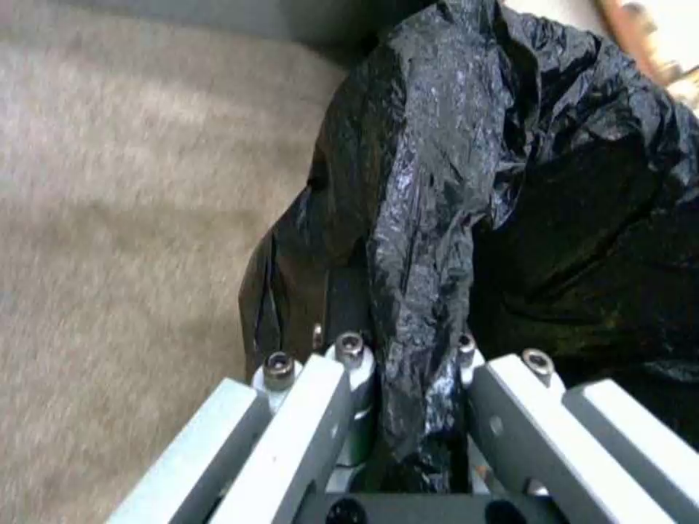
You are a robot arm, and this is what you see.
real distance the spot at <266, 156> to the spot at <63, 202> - 27 centimetres
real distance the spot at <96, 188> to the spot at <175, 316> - 12 centimetres
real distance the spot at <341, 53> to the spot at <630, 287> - 66 centimetres
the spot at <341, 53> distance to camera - 74 centimetres
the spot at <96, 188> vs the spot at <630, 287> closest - the spot at <630, 287>
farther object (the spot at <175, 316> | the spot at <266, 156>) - the spot at <266, 156>
